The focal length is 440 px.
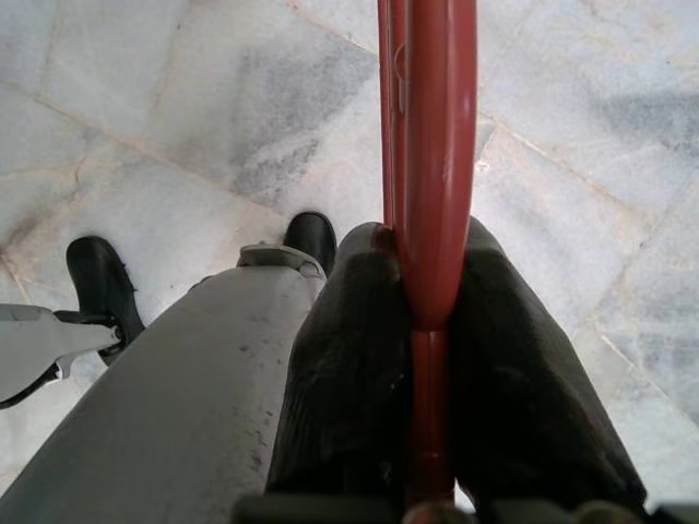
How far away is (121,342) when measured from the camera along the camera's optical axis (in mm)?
612

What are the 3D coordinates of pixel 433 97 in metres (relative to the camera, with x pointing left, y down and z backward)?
(-0.011, -0.021, -0.058)

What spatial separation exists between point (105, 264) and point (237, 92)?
29.9cm

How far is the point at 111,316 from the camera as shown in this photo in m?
0.60

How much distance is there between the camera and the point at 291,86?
1.948ft

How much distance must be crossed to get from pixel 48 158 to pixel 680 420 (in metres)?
1.00

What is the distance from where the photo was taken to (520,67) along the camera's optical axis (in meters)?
0.60

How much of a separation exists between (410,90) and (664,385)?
2.635ft

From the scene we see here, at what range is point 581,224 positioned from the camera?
0.63 meters

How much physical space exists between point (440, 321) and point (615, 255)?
0.69 metres

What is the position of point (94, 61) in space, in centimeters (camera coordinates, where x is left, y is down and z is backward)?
(33.8, -25.8, -58.0)

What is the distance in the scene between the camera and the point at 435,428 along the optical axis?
2.56 inches

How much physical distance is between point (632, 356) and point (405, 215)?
0.75 metres

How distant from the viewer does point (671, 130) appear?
0.62 metres

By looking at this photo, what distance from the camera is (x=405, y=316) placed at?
63 mm

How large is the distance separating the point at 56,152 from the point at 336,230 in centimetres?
39.3

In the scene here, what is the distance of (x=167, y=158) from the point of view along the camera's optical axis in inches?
23.70

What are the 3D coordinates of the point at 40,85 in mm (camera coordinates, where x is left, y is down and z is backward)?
(409, -227, -582)
